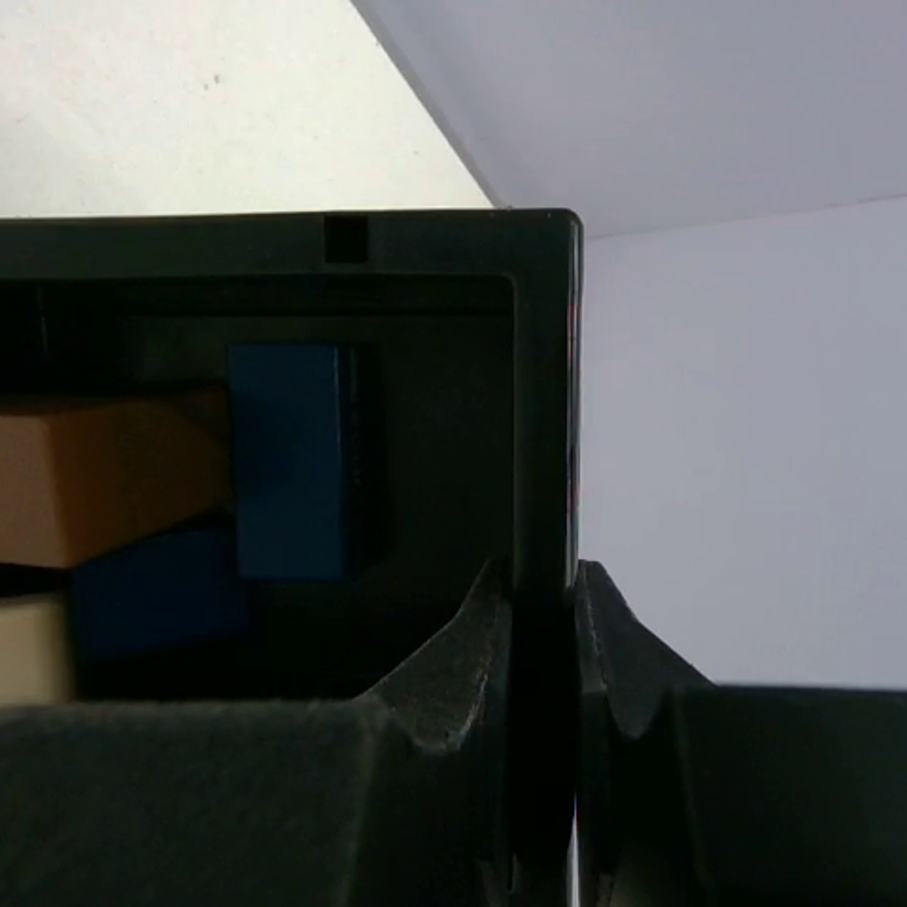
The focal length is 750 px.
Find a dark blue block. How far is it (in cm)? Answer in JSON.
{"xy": [293, 392], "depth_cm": 15.1}
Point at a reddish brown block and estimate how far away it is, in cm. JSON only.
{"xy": [44, 482], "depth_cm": 12.0}
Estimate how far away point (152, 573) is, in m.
0.155
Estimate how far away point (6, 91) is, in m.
0.236
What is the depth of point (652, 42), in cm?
49.1
